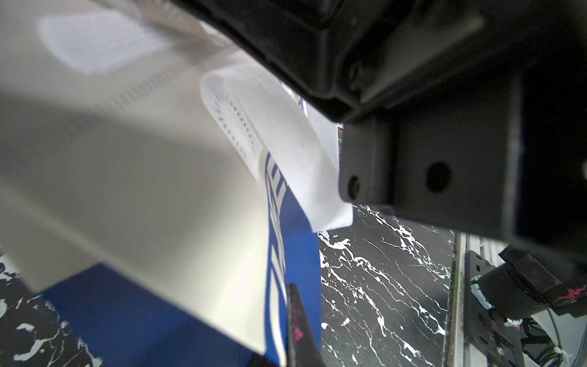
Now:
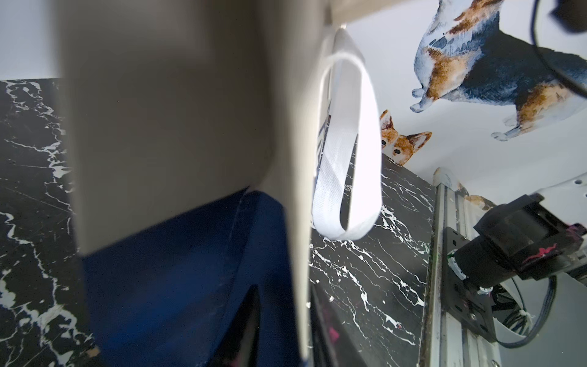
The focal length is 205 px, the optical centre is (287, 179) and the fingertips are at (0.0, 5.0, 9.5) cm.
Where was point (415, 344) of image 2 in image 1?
out of view
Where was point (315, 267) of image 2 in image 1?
[330, 287]
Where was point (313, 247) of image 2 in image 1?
[329, 265]
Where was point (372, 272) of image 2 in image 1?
[389, 296]
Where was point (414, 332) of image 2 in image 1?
[434, 363]
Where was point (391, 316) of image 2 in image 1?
[409, 344]
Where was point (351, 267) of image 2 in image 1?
[368, 288]
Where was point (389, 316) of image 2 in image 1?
[407, 344]
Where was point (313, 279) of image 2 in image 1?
[328, 298]
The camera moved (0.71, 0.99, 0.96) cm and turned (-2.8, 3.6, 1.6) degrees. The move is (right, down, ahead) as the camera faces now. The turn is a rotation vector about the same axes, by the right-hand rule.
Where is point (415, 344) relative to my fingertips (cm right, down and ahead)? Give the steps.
In image 1: out of view, so can't triangulate
Estimated depth ≈ 25.3 cm
Right of the camera ≈ 15.9 cm
Down from the camera ≈ 19.2 cm
From the fingertips = (right, down, depth) - fingertips = (15.9, 19.2, 25.3) - (0.0, 5.0, 9.5) = (15.9, 14.2, 15.8) cm
Between the fingers? no
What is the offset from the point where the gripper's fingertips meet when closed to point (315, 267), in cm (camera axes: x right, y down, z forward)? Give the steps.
In image 1: (330, 287)
Lens distortion: small
With the camera's turn undone = (330, 287) rotated by (2.8, -3.6, -1.6) degrees = (319, 272)
Disparity in y = 272 - 267 = 5 px, too small to triangulate
Estimated depth ≈ 27.9 cm
Right of the camera ≈ 3.8 cm
Down from the camera ≈ 11.3 cm
From the fingertips = (right, down, depth) - fingertips = (3.8, 11.3, 27.9) - (0.0, 5.0, 9.5) = (3.8, 6.3, 18.4) cm
Between the fingers? no
